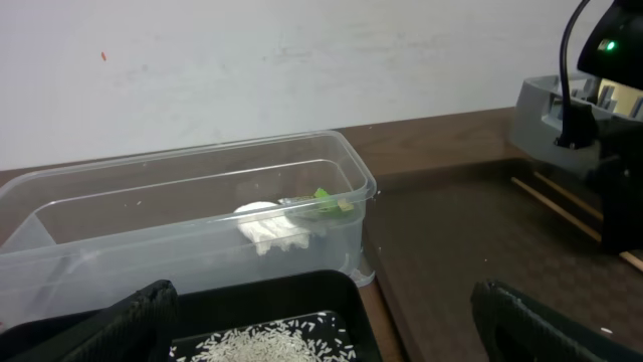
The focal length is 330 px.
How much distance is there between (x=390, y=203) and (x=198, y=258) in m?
0.241

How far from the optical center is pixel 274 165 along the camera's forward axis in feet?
1.194

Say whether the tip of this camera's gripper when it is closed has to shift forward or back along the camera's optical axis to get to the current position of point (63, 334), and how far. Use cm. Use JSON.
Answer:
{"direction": "back", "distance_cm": 3.1}

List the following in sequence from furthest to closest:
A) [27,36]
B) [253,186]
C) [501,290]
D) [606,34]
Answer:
[27,36]
[253,186]
[606,34]
[501,290]

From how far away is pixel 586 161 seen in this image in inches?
15.95

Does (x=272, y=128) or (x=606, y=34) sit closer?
(x=606, y=34)

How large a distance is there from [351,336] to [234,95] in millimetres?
439

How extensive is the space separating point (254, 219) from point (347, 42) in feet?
1.357

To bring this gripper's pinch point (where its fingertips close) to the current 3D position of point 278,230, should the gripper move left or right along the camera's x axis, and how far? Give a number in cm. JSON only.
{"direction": "left", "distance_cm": 3.5}

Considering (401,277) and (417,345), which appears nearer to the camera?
(417,345)

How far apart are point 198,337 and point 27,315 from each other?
12.8 centimetres

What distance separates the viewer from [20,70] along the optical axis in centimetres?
48.1

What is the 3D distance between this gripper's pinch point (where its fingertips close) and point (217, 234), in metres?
0.172

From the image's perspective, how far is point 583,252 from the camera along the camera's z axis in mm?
323

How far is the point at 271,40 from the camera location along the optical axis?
52.7cm

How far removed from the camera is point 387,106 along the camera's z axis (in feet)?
2.036

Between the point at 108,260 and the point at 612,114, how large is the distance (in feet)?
1.721

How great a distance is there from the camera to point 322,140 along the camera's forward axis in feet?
1.150

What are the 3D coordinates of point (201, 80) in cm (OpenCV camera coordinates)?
(-20.2, -16.6, 53.5)

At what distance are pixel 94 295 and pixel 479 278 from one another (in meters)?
0.327

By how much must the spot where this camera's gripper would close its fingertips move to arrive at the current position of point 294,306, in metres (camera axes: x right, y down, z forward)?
(-0.023, 0.070, 0.177)

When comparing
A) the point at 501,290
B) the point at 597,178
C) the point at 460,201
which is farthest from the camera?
the point at 460,201

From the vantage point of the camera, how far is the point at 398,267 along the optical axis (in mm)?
318

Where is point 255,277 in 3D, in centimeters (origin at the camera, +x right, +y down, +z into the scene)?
(-5.8, 8.1, 27.9)

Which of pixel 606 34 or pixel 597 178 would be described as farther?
pixel 597 178

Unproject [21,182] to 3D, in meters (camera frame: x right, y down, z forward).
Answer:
(-0.273, 0.001, 0.291)

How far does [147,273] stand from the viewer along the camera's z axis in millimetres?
250
